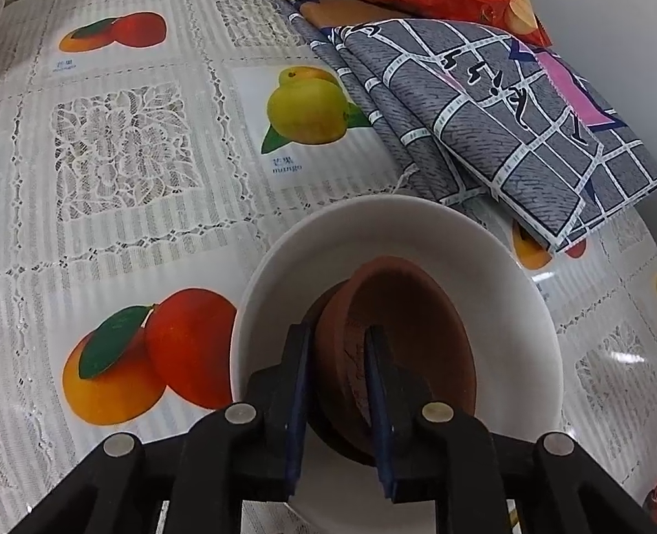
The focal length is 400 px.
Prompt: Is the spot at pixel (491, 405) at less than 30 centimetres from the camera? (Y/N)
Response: Y

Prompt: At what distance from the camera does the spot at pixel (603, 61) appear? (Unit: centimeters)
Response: around 36.4 centimetres

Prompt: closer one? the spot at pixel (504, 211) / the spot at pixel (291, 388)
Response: the spot at pixel (291, 388)

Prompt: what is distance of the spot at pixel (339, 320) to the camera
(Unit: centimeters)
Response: around 11.1 centimetres

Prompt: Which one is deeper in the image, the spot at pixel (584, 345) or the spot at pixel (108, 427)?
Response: the spot at pixel (584, 345)

